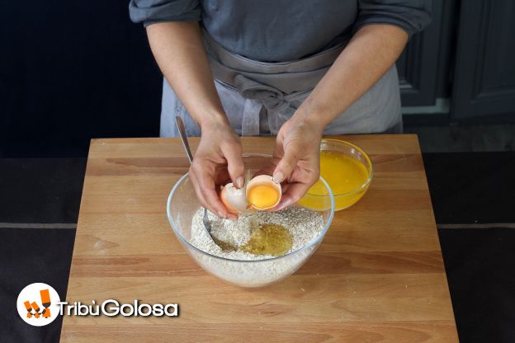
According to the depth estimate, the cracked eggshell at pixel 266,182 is 1.2 meters from the camera.
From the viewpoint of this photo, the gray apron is 1.5 meters away.
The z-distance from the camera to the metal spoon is 1.3 meters.
